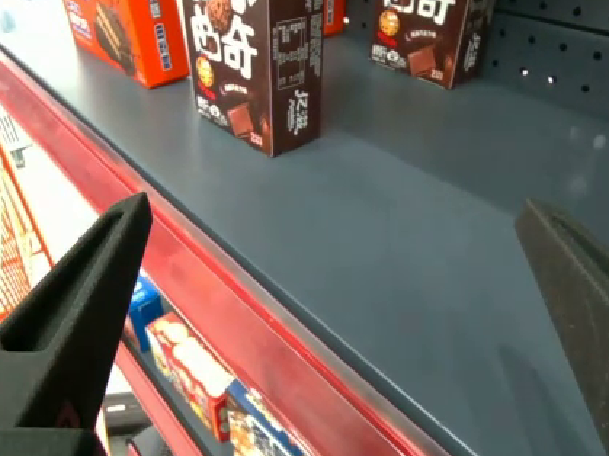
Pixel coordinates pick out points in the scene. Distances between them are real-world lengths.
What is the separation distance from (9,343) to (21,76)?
436 mm

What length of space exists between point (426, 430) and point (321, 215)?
0.130 metres

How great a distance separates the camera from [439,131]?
34.9 centimetres

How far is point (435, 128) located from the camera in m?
0.351

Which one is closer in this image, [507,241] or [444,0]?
[507,241]

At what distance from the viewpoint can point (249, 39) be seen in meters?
0.282

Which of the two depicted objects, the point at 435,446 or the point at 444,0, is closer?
the point at 435,446

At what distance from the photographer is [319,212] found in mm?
278

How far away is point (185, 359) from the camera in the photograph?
548 millimetres

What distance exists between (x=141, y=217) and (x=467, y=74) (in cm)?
37.0

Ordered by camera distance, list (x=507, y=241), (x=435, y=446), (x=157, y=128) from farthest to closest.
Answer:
(x=157, y=128) → (x=507, y=241) → (x=435, y=446)

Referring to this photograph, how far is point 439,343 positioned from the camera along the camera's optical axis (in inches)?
8.36

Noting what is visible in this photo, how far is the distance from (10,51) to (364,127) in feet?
1.212

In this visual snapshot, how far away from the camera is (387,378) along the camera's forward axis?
199 millimetres

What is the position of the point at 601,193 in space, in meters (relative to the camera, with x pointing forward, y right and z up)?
(0.291, 0.184, 0.021)

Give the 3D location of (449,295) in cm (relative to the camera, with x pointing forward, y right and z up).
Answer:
(23.3, 7.2, -3.3)

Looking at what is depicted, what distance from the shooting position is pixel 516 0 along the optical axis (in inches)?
14.58

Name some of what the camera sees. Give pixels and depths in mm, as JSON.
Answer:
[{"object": "grey shelf board", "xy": [422, 269], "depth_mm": 245}]
